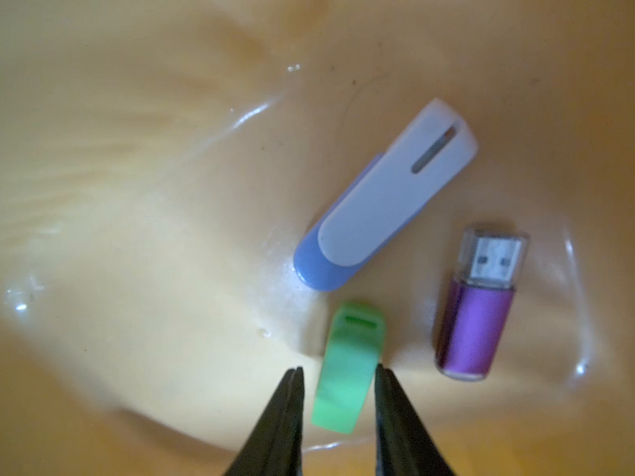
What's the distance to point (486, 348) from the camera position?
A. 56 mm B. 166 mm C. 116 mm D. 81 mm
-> D
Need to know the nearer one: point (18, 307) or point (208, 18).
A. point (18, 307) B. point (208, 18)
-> B
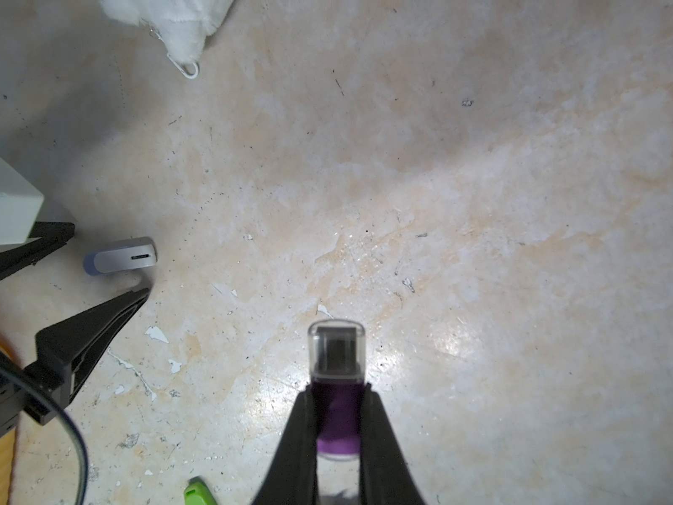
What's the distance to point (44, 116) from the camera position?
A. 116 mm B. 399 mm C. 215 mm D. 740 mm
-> C
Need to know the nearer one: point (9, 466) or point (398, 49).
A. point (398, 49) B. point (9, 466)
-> A
